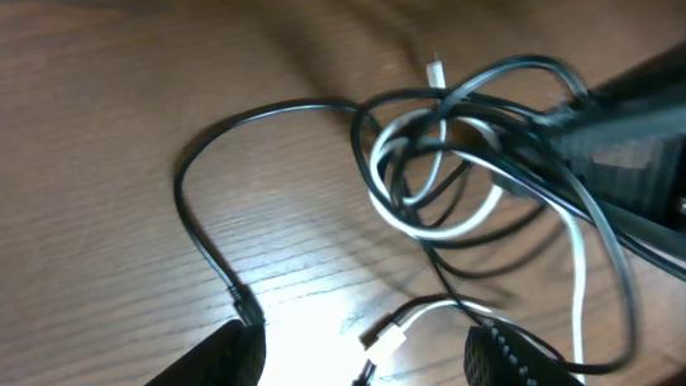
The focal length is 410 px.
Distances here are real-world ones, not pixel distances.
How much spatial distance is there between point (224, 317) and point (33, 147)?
12.9 cm

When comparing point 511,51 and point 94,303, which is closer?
point 94,303

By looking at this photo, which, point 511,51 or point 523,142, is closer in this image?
point 523,142

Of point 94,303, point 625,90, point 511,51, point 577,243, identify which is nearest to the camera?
point 625,90

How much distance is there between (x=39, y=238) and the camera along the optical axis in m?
0.212

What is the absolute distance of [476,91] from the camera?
26.4 centimetres

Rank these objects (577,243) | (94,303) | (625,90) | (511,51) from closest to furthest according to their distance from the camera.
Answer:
(625,90)
(94,303)
(511,51)
(577,243)

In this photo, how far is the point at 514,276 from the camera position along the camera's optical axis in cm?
29.1

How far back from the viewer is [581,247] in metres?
0.303

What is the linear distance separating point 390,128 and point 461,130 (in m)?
0.043

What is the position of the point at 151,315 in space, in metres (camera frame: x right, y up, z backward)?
(-0.105, -0.068, -0.230)

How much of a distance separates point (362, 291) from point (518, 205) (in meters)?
0.126

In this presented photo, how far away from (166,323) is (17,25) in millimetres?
162

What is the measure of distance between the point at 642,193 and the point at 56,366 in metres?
0.280

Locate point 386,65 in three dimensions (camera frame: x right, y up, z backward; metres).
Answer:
(0.027, 0.077, -0.247)

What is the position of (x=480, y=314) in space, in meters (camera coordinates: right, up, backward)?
(0.099, -0.087, -0.287)

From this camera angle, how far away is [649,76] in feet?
0.417

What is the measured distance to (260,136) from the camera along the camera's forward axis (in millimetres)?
233

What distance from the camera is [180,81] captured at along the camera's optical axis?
0.220 metres

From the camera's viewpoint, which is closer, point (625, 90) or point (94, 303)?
point (625, 90)

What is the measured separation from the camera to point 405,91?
0.826ft

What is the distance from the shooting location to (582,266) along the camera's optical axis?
0.307 m

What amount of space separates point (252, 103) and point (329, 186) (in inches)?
2.53
